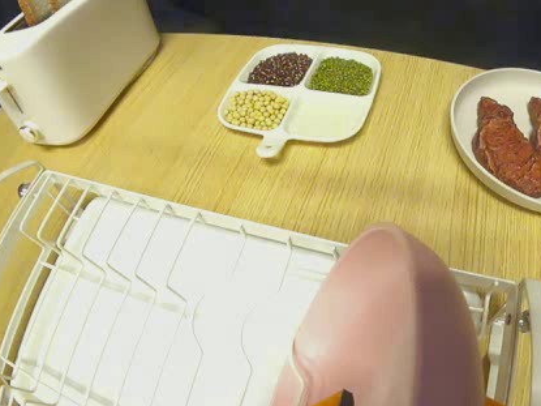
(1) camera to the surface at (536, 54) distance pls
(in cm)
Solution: ~43.4 centimetres.
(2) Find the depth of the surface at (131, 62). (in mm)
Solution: ~478 millimetres.
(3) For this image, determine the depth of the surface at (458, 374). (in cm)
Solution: ~8.5 centimetres.
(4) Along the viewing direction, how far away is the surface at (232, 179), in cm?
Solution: ~38.2 centimetres.
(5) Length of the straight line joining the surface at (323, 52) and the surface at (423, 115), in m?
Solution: ~0.150 metres.
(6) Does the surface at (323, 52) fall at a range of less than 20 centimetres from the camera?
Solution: No.
